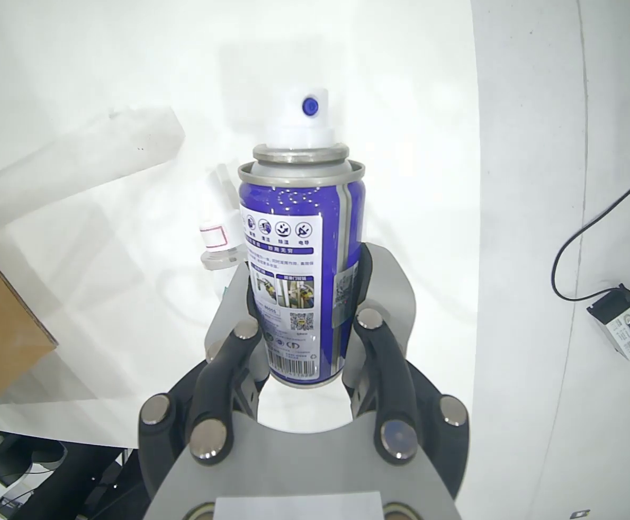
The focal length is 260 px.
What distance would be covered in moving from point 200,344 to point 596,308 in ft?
3.666

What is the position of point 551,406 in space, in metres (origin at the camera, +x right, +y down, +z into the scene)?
(0.948, 0.592, 0.988)

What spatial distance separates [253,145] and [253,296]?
0.098 m

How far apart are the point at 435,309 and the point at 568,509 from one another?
2.222 metres

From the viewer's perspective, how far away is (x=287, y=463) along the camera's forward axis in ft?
0.179

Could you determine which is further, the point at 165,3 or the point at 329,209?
the point at 165,3

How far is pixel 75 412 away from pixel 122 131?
0.389 meters

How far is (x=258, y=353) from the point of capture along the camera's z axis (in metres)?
0.083

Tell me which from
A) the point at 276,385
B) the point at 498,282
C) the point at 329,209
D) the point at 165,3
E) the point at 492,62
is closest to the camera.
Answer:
the point at 329,209

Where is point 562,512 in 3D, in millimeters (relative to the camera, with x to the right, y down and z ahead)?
(1411, 1441, 1308)

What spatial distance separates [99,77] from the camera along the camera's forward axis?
0.145 meters

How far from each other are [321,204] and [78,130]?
0.196 m

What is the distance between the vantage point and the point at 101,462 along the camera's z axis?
71.7 centimetres

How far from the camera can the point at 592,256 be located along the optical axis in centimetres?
71.8

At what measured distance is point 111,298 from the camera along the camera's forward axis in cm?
22.8

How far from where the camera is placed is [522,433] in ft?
3.517

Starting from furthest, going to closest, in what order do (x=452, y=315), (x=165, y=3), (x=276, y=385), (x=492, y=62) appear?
(x=492, y=62) > (x=276, y=385) > (x=452, y=315) > (x=165, y=3)

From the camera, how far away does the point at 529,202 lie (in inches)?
27.31

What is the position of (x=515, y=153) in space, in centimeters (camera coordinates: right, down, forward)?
(53.1, -27.9, 65.0)

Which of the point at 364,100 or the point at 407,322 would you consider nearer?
the point at 407,322

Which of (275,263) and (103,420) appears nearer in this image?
(275,263)

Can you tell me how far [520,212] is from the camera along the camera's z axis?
0.709m

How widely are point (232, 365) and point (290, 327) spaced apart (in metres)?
0.026
